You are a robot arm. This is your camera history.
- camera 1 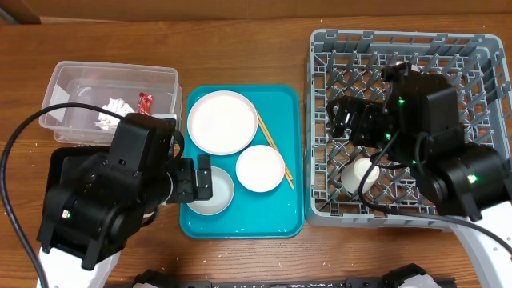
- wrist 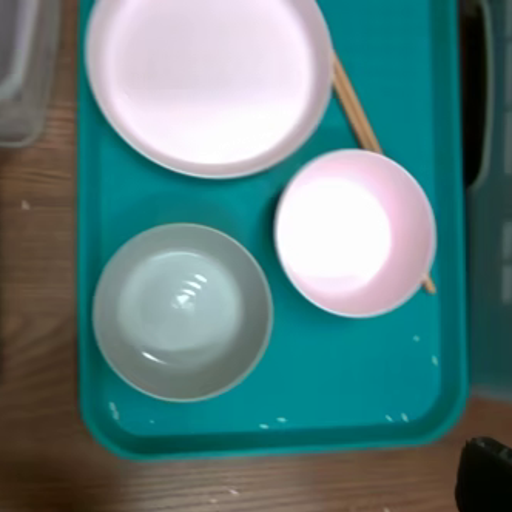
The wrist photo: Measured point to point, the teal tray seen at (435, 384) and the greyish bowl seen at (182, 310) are 217 millimetres apart.
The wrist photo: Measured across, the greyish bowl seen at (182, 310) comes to 128 millimetres.
